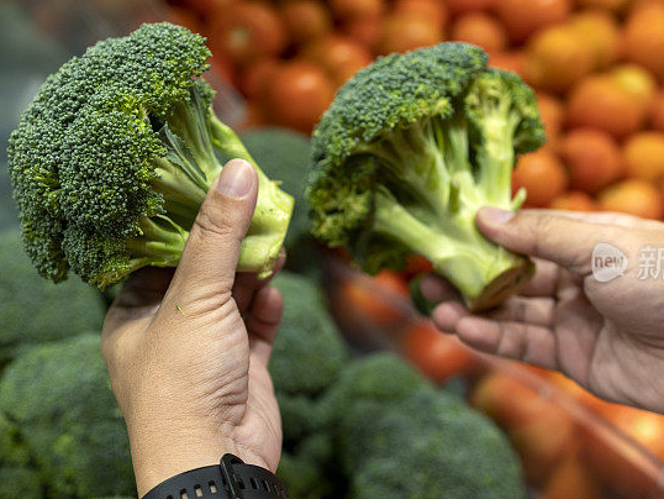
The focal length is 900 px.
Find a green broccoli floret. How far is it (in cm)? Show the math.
Position in the image: (130, 161)
Opposite edges: (56, 279), (201, 37)
Span in pixels = √((201 - 56)² + (279 - 37)²) = 282 px
True span ≈ 12.6 cm
Depth = focal length · true span / span in pixels = 900 · 12.6 / 282 = 40.2 cm
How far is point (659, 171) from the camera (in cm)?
74.3
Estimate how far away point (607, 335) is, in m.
0.537
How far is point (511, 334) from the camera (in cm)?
55.9
